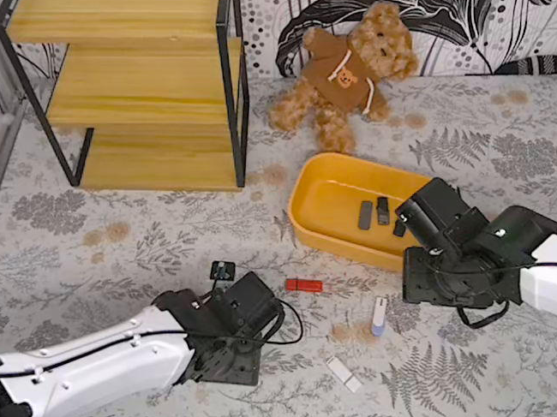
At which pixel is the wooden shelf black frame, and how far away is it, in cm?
(133, 64), 102.3 cm
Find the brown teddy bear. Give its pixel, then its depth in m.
(348, 76), 1.122 m
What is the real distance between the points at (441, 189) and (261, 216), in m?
0.441
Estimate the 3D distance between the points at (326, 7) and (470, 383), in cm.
67.1
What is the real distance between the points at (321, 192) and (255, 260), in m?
0.168
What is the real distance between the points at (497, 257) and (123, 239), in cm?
64.4
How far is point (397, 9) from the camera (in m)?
1.147
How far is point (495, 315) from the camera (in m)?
0.654
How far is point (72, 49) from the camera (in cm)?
105.8
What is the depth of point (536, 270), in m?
0.548
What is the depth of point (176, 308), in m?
0.616
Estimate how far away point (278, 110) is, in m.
1.101
